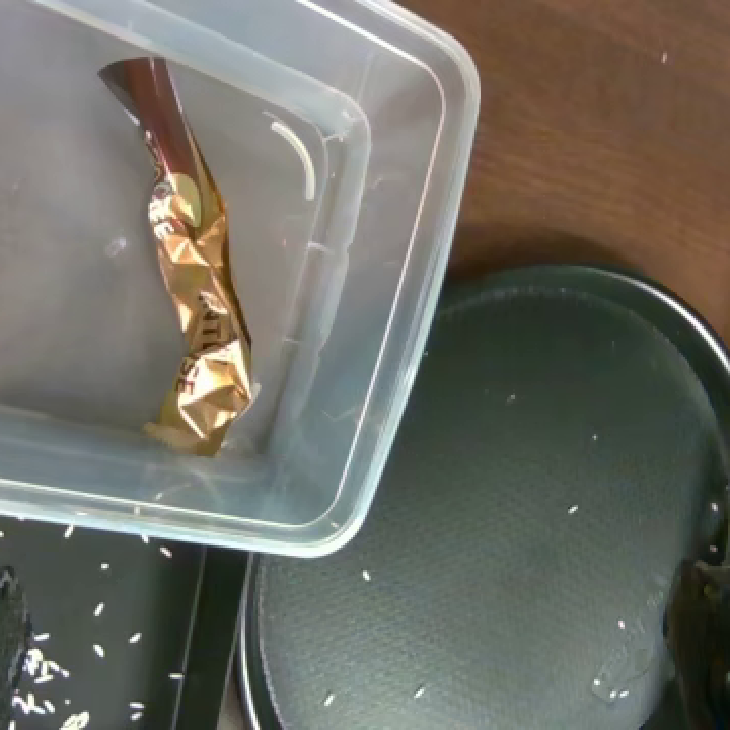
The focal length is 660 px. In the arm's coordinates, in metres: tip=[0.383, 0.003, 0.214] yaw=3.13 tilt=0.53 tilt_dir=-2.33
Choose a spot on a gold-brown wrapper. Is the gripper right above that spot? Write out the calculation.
Gold-brown wrapper: at (209, 398)
Going straight down, the gripper lands at: (176, 411)
Gap right in the picture ≈ 0.013 m
Gap up in the picture ≈ 0.005 m
Picture right, in the arm's axes = (cos(yaw), sin(yaw)) = (cos(3.13), sin(3.13)) = (-1.000, 0.012)
Picture up, in the arm's axes = (-sin(yaw), cos(yaw)) = (-0.012, -1.000)
Move = gap right · picture right + gap up · picture up = 0.013 · (-1.000, 0.012) + 0.005 · (-0.012, -1.000) = (-0.013, -0.005) m
New position = tip + move = (0.383, 0.003) + (-0.013, -0.005) = (0.370, -0.002) m
Length of the move = √((-0.013)² + (-0.005)²) = 0.014 m
Lined up (within 0.02 m)? 0.014 < 0.02, so yes
